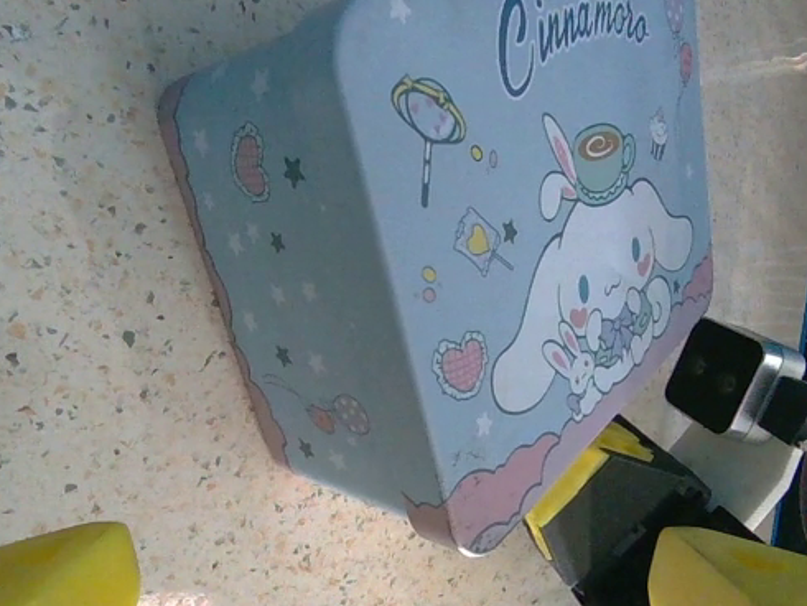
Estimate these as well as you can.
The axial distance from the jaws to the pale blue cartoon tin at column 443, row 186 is 6.6 cm.
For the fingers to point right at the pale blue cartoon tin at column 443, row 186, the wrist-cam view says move up.
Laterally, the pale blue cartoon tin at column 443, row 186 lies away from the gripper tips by 1.0 cm right.
